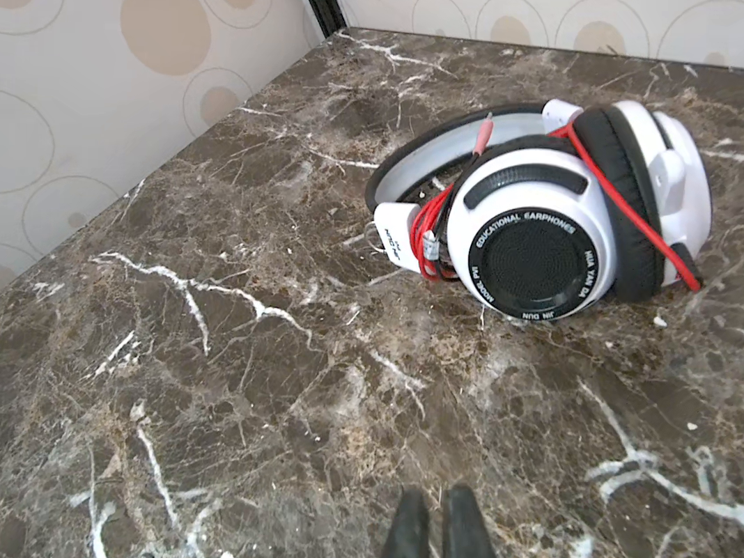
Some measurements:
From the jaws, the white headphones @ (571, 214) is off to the right as seen in the photo.
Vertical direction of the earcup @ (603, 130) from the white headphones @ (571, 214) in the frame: up
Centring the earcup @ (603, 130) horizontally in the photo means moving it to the left.
